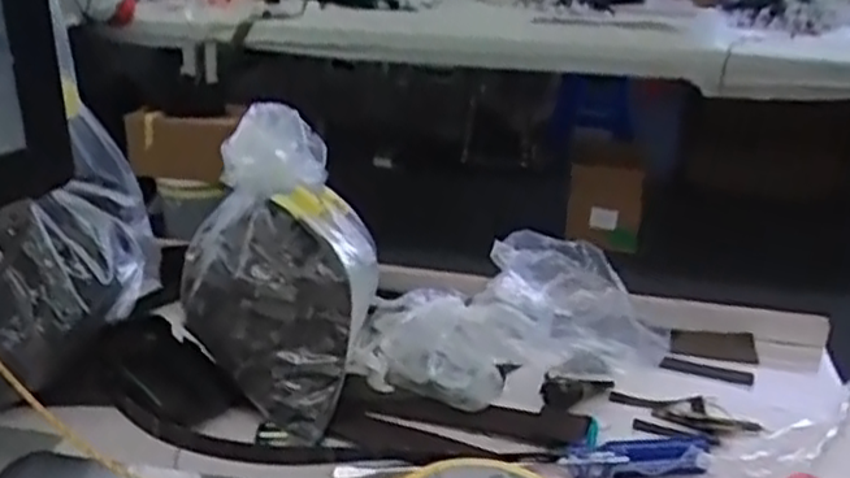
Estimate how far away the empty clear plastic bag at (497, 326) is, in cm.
60.9
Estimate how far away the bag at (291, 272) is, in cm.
57.2
